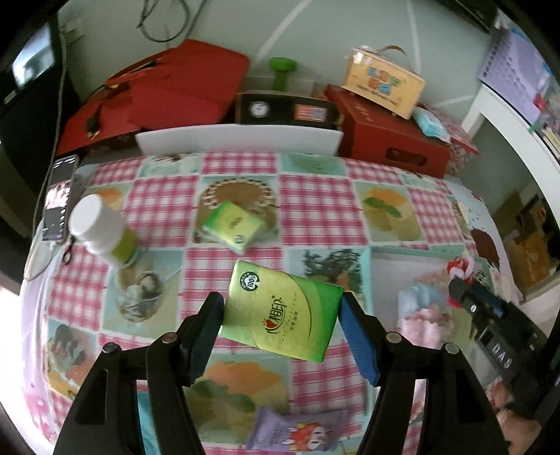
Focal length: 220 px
the point at (144, 308) camera range (centimeters) = 21
camera depth of the tissue pack at pixel (281, 313) (centimeters) = 11
measured distance the point at (144, 308) to the tissue pack at pixel (281, 313) (centimeters) = 19
camera depth of the point at (344, 379) (centimeters) = 19
the point at (223, 331) camera distance (centimeters) = 11
